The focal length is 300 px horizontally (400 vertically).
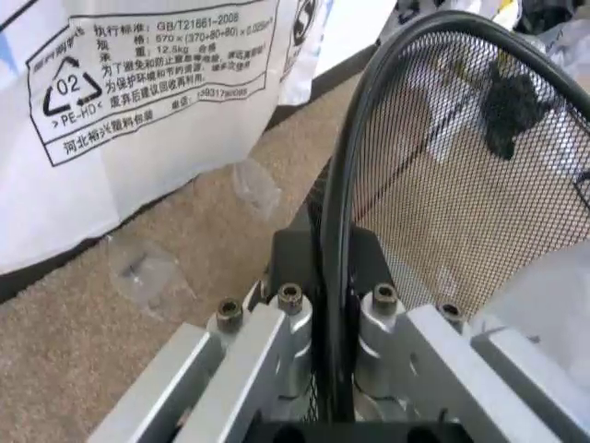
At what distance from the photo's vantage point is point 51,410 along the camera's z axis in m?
0.330

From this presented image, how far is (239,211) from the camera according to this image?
482 mm

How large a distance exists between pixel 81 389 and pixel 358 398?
1.249ft

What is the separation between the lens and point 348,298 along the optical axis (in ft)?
0.326

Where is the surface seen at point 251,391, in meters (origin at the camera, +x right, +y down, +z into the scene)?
(-0.009, 0.027, 0.065)

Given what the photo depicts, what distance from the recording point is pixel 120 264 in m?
0.404

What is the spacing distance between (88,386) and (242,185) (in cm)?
28.8

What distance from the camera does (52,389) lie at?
0.337 m

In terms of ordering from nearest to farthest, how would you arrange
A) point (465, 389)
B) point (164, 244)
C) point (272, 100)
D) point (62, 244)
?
point (465, 389) < point (62, 244) < point (272, 100) < point (164, 244)

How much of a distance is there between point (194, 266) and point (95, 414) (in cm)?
17.4

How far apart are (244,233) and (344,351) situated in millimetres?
392

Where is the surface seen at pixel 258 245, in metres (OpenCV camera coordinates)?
(-0.056, 0.025, 0.478)

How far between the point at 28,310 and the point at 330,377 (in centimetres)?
41.6

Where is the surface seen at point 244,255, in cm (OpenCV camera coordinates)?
(-7.7, 3.6, 46.6)

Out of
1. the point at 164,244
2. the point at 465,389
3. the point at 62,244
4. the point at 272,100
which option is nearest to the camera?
the point at 465,389

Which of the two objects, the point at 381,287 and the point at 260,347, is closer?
the point at 260,347

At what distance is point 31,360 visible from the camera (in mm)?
338

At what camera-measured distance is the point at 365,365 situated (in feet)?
0.301

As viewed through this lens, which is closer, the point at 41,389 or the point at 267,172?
the point at 41,389

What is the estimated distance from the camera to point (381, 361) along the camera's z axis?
0.288 ft

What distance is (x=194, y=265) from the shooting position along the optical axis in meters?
0.439

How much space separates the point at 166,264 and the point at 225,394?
0.400m

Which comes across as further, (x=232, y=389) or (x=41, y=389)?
(x=41, y=389)
